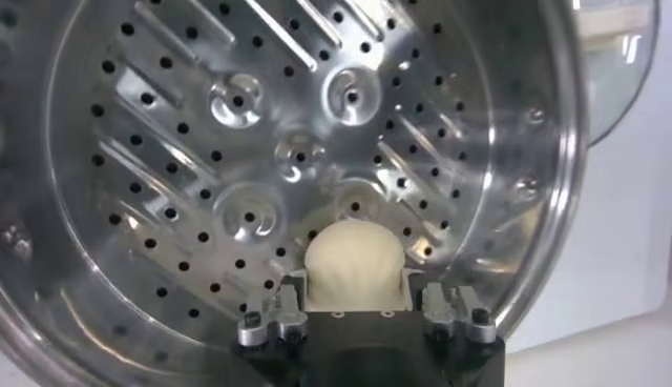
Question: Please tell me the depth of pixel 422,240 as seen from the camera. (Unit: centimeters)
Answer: Along the camera's viewing axis, pixel 422,240 is 26.4 centimeters out.

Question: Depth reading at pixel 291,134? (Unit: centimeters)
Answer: Pixel 291,134 appears at a camera distance of 22.3 centimeters.

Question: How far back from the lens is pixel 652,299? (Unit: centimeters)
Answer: Pixel 652,299 appears at a camera distance of 54.7 centimeters.

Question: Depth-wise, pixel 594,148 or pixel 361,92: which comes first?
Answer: Pixel 594,148 and pixel 361,92 differ in depth, and the closer of them is pixel 361,92.

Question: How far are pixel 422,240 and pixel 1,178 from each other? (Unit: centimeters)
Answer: The distance from pixel 422,240 to pixel 1,178 is 25.4 centimeters.

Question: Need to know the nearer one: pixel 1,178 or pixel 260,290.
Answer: In the depth comparison of pixel 1,178 and pixel 260,290, the closer one is pixel 1,178.

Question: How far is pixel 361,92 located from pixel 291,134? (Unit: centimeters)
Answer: The actual distance between pixel 361,92 and pixel 291,134 is close to 5.4 centimeters.

